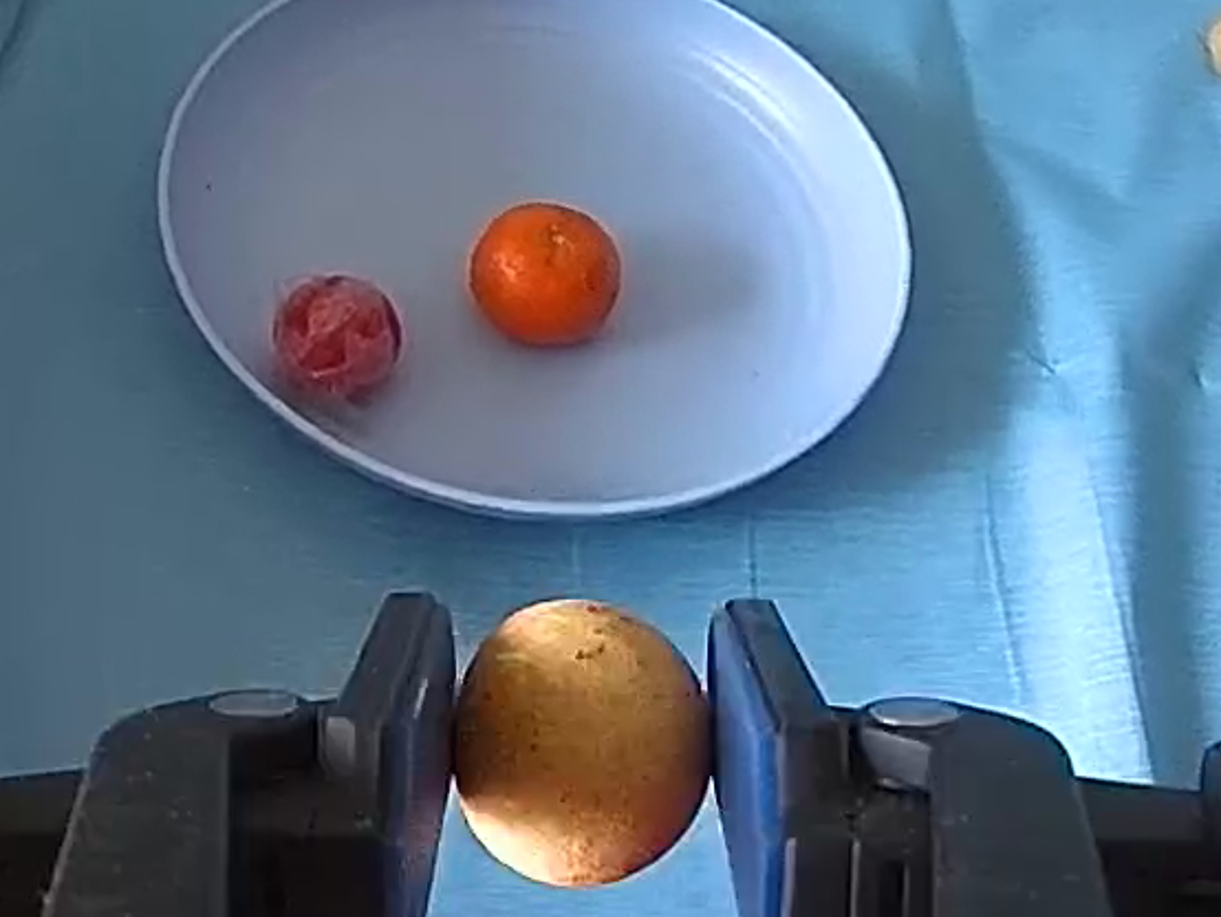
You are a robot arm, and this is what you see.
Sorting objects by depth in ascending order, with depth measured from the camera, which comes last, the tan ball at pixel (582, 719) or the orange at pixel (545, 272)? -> the orange
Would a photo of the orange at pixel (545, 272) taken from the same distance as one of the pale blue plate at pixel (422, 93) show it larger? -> no
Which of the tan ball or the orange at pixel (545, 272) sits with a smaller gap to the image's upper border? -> the orange
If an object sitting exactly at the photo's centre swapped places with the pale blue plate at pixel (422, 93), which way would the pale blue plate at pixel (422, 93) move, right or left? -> right
